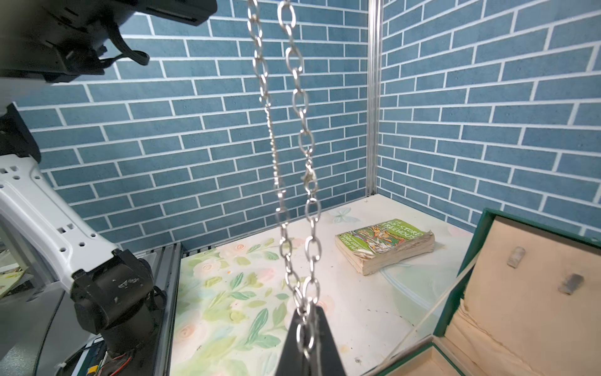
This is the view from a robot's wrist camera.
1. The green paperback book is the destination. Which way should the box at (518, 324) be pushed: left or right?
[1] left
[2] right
[1]
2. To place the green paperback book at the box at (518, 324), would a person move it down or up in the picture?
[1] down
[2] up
[1]
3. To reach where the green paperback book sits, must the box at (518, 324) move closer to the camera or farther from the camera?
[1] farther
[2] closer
[1]
